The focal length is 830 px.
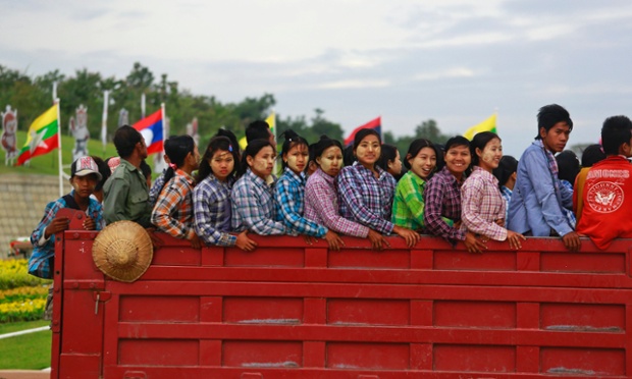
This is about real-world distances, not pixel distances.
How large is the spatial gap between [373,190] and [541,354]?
4.68ft

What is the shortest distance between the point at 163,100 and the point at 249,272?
53.4 m

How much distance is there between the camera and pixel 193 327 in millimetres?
4758

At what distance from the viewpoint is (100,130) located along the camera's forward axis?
4900 cm

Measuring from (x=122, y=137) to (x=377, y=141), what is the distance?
5.43 ft

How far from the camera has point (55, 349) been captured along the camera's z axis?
4.87 metres

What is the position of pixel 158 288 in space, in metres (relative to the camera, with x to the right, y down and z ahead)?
(-0.91, 0.57, 4.80)

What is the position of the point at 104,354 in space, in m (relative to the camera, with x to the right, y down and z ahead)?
(-1.23, 0.96, 4.82)

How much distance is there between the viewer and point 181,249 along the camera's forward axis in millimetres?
4844

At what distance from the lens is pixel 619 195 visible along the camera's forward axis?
15.5 feet

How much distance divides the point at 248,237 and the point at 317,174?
2.37ft

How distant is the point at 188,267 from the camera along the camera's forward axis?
480 cm

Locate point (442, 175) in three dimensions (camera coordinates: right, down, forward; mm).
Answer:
(787, -85, 5152)

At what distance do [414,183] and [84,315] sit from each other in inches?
84.5

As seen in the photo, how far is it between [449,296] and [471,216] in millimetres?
502

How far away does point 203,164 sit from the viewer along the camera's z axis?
5.23 meters

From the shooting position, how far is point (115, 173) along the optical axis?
16.9ft

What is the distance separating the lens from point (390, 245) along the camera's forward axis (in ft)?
15.5
